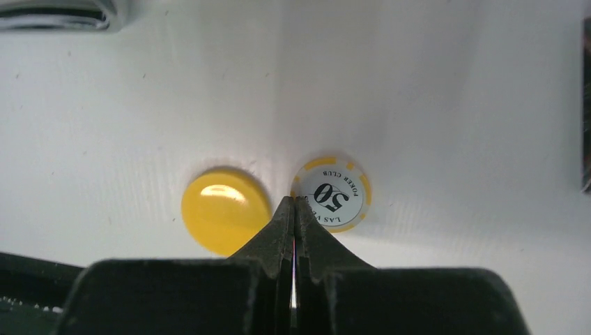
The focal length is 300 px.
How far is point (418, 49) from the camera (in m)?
0.12
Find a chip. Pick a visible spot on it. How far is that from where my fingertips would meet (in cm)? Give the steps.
Where the fingertips would meet: pixel (294, 201), depth ≈ 14.9 cm
Chip: pixel (331, 183), depth ≈ 14.5 cm
Forward = object depth - fingertip depth = 14.5 - 14.9 = -0.4 cm
Right of the fingertips ≈ 1.8 cm
Down from the fingertips ≈ -0.9 cm
Distance = √(forward² + right² + down²) = √((-0.4)² + 1.8² + (-0.9)²) = 2.1 cm
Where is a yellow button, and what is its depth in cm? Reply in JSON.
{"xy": [224, 204], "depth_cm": 15.8}
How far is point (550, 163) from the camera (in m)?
0.13
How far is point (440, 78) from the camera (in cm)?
12.5
